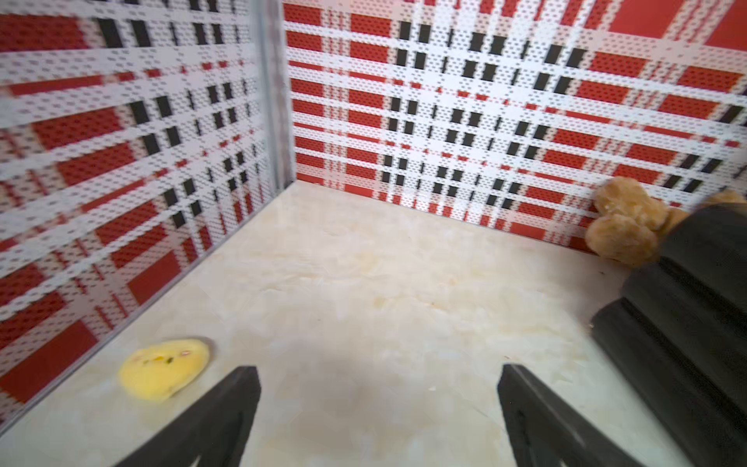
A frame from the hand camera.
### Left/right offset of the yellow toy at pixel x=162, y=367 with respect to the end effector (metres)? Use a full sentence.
The lateral move that lines the hand up with the yellow toy at pixel x=162, y=367 is 0.186 m left.

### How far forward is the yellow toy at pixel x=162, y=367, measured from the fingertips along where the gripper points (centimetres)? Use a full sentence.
The yellow toy at pixel x=162, y=367 lies ahead of the gripper tips, along the gripper axis, by 9.0 cm.

